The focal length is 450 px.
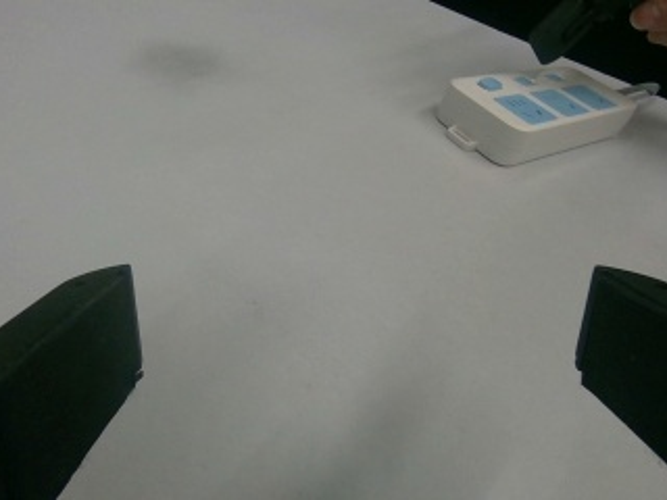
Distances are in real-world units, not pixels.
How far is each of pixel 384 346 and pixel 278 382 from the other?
0.153ft

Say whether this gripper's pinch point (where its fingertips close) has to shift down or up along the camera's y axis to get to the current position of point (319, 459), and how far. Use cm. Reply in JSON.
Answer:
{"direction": "down", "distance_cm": 6.0}

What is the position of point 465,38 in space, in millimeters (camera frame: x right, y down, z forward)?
(143, -229, 494)

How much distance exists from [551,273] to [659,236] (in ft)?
0.35

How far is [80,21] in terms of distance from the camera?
32.0 cm

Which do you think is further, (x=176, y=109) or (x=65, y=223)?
(x=176, y=109)

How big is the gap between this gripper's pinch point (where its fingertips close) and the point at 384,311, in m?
0.09

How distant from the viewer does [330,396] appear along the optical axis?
162mm

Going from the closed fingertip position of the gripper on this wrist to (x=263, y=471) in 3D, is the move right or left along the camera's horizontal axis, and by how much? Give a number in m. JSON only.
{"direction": "left", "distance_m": 0.027}

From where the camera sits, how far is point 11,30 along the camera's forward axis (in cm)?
29.1

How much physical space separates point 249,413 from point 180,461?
0.03 m

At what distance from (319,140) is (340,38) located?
180 mm

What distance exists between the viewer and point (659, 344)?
0.254 feet

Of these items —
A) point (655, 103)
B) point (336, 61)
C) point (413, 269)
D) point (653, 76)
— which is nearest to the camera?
point (413, 269)

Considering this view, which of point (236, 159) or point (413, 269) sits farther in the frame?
point (236, 159)

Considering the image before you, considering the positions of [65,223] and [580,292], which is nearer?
[65,223]

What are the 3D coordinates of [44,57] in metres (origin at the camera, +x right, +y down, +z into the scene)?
(-0.182, -0.121, 0.276)

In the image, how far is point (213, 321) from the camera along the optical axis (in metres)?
0.17

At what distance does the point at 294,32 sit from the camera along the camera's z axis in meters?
0.40

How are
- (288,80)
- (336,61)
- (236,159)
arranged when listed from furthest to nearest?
(336,61), (288,80), (236,159)

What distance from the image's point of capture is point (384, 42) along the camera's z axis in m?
0.43

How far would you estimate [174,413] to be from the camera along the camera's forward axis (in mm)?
145

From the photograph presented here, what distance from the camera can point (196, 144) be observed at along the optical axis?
9.81 inches

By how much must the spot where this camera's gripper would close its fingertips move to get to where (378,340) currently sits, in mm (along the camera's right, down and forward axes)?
(13, 29, 71)

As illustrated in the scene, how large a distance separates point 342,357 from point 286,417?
0.03 meters

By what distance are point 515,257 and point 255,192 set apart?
0.14m

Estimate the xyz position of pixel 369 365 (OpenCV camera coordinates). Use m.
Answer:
(0.014, 0.045, 0.176)
